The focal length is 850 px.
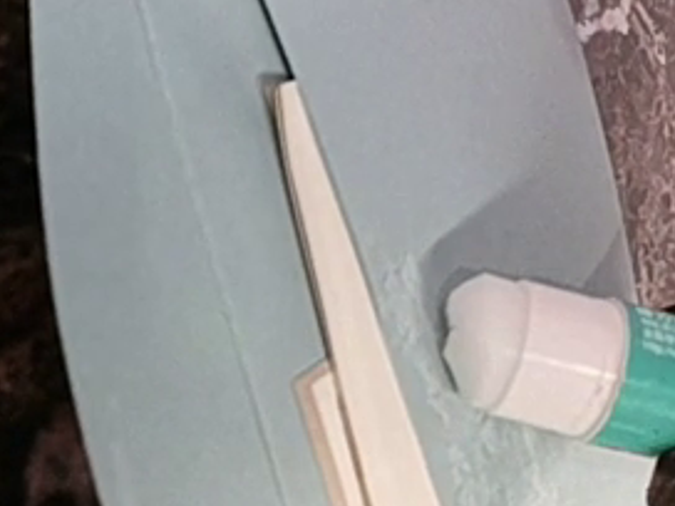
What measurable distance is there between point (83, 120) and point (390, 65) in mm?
56

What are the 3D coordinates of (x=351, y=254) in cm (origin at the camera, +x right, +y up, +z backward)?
(0.2, 0.0, -11.8)

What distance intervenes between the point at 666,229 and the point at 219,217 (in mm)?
147

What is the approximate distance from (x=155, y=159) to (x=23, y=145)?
0.053ft

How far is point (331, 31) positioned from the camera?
4.67 inches

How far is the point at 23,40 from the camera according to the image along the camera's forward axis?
8.4 cm

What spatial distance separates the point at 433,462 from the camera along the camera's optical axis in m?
0.130

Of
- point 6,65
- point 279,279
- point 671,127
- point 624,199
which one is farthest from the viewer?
point 671,127

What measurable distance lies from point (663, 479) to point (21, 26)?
111 mm

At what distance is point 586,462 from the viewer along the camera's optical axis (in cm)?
16.9

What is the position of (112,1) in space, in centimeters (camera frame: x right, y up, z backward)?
(-2.5, 2.9, -9.2)

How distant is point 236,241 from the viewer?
103mm

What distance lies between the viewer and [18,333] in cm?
8.2

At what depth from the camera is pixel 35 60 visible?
0.274ft

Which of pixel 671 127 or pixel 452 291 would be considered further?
pixel 671 127

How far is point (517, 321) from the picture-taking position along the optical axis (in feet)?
0.398

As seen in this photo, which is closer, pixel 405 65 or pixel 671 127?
pixel 405 65

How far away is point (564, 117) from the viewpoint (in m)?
0.169

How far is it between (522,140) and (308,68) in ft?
0.182

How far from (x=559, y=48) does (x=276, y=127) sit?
0.086m

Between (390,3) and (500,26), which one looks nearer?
(390,3)

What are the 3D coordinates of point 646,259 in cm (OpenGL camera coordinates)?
(7.6, -0.1, -19.9)

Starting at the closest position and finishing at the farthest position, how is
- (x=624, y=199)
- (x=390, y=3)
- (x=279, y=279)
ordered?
1. (x=279, y=279)
2. (x=390, y=3)
3. (x=624, y=199)
